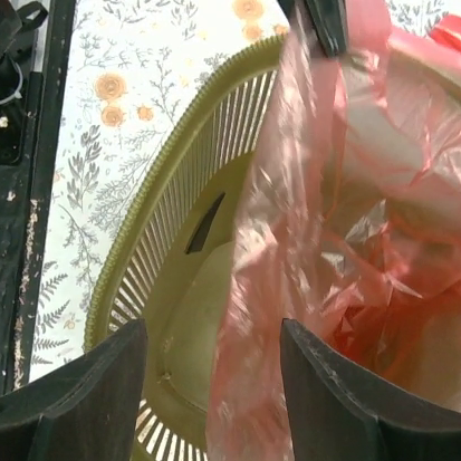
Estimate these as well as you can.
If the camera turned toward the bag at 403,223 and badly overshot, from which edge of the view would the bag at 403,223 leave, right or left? left
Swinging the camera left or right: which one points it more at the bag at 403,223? right
